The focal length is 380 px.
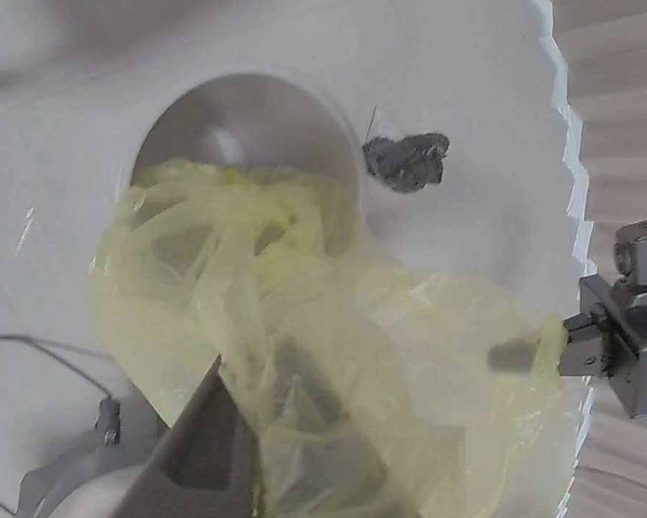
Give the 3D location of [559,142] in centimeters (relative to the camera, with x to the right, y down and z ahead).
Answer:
(76.9, -32.0, 110.4)

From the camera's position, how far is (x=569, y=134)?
114.7 centimetres

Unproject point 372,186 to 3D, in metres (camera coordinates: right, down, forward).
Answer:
(0.089, -0.127, 0.685)

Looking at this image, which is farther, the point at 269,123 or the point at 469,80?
the point at 469,80

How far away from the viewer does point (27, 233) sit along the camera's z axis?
0.392m

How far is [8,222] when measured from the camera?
375 millimetres

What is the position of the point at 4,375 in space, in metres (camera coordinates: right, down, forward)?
(-0.415, 0.191, 0.416)

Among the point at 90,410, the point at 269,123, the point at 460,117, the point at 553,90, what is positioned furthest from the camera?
the point at 553,90

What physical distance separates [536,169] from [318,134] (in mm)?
919

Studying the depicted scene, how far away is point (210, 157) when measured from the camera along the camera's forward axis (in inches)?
19.78

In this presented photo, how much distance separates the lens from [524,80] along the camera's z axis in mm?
938

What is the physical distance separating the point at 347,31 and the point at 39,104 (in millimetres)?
514

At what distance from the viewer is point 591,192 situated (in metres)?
1.215

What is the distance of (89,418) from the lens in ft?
1.627

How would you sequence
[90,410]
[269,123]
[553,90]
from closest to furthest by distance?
[269,123], [90,410], [553,90]

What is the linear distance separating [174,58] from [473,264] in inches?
31.14

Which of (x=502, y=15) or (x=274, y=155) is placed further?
(x=502, y=15)

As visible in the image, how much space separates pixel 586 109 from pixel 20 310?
4.965 ft

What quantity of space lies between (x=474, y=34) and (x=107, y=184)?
860 millimetres

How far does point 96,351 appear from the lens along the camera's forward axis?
1.572ft

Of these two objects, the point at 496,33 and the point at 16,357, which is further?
the point at 496,33

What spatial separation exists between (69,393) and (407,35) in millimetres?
850

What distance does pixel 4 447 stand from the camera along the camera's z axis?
435 mm
